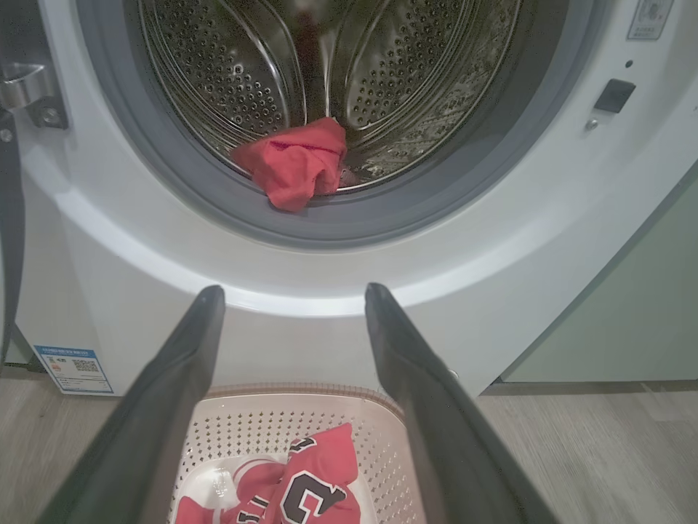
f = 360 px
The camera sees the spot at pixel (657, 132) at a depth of 30 centimeters.
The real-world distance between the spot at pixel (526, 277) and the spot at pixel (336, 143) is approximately 24 centimeters.
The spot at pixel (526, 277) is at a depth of 39 centimeters.
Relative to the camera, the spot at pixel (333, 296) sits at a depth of 40 centimeters.
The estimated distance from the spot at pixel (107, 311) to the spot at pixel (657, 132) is 52 centimeters.
